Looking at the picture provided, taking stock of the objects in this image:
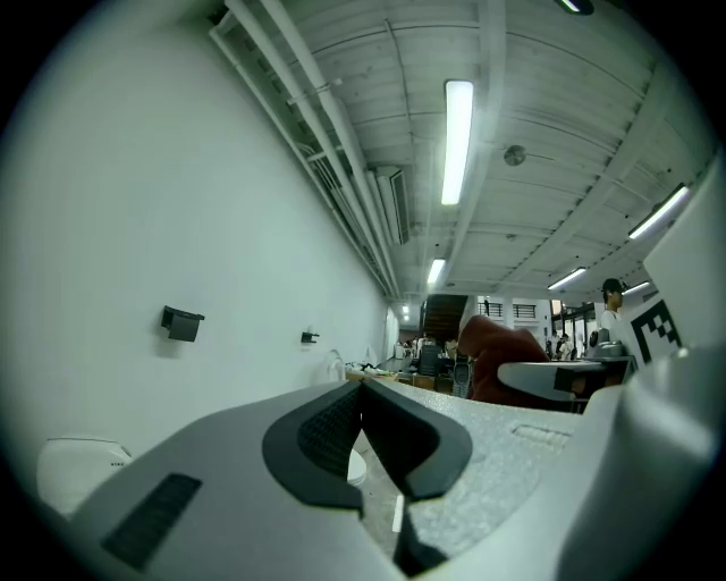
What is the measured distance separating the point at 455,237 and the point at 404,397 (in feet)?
9.587

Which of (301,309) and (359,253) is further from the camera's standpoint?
(359,253)

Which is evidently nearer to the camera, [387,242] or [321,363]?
[321,363]

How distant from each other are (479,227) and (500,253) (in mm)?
989

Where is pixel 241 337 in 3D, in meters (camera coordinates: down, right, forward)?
(0.288, -0.766, 0.946)

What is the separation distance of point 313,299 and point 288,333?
473 millimetres

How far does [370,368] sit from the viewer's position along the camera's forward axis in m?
2.463

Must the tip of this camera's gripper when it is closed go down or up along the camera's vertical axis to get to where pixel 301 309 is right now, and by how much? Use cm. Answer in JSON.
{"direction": "down", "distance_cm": 10.3}

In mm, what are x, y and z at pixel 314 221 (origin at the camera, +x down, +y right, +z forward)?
(-744, -489, 1697)

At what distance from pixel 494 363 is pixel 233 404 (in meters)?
1.338

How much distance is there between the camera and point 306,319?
5.366 ft

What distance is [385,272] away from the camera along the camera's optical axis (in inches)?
140.25

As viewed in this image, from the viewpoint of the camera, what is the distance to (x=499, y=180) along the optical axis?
1.447 metres

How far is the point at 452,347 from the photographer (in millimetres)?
4150

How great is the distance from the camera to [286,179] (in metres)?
1.237

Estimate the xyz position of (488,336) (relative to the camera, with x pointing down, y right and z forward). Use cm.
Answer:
(4.8, 13.8, 15.9)

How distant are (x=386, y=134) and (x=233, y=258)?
167.8 cm

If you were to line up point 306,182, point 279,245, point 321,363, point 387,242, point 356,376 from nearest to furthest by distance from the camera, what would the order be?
point 279,245 → point 306,182 → point 321,363 → point 356,376 → point 387,242

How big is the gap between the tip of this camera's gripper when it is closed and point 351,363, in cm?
271.2

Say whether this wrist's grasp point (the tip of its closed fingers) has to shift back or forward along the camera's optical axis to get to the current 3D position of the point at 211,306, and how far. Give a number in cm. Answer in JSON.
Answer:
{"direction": "forward", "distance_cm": 65.5}

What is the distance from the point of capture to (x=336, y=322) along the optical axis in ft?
7.391

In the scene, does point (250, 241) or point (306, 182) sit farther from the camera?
point (306, 182)

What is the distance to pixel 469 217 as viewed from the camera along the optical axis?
6.167 ft

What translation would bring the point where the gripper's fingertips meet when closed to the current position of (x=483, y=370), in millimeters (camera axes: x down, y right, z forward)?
(32, 126, 46)

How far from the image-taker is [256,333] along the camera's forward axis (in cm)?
107.5

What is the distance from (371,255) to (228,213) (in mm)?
2565

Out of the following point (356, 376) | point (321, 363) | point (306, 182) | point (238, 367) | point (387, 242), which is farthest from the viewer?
point (387, 242)
